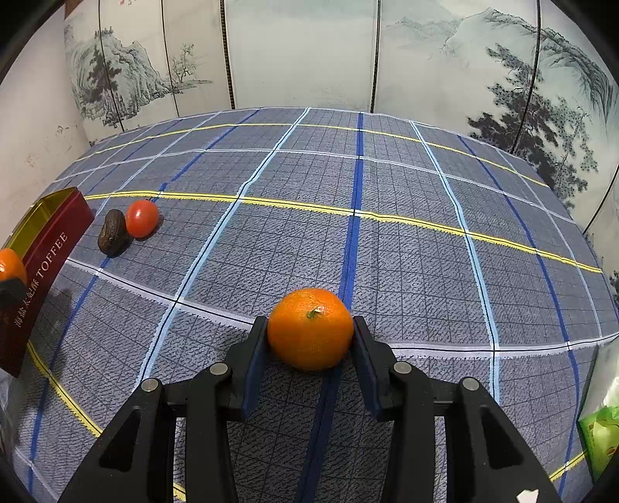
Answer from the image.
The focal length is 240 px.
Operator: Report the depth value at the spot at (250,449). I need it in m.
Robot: 0.085 m
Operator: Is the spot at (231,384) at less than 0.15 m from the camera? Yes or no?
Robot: Yes
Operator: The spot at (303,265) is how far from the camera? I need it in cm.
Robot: 15.6 cm
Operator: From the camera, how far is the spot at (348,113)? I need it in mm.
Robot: 387 mm
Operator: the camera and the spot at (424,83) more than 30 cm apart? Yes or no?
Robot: Yes
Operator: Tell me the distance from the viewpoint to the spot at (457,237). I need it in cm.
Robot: 17.2 cm
